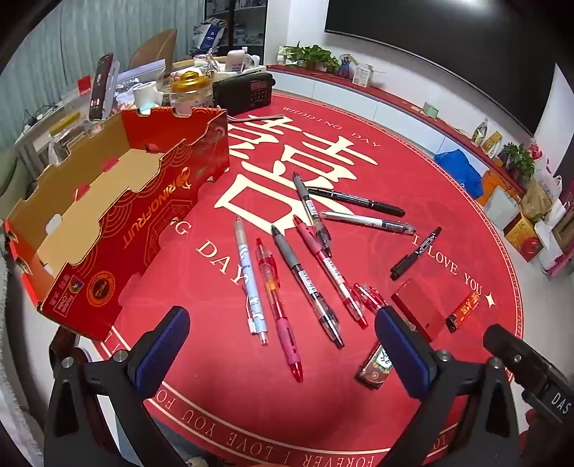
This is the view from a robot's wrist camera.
[request] the depth at the spot at pixel [160, 402]? Use a full sentence.
[reply] The depth at the spot at pixel [160, 402] is 5.1 inches.
[request] Tell me how much more distant the spot at pixel [172, 143] is than the spot at pixel [264, 251]. Use a full sentence.
[reply] Relative to the spot at pixel [264, 251], the spot at pixel [172, 143] is further back by 3.3 inches.
[request] How far does the spot at pixel [227, 298] lie from the point of view of this shot? Use a full sentence.
[reply] From the viewpoint of this photo, the spot at pixel [227, 298] is 7.7 inches away.
[request] Pick the farther one: the spot at pixel [349, 359] or the spot at pixel [320, 278]. Use a full sentence.
[reply] Looking at the spot at pixel [349, 359] and the spot at pixel [320, 278], the one further back is the spot at pixel [320, 278].
[request] How far would I have to move to get from the spot at pixel [172, 143] to the spot at pixel [349, 359] in a straight line? Use a full sentence.
[reply] The vector from the spot at pixel [172, 143] to the spot at pixel [349, 359] has a length of 15.1 inches.
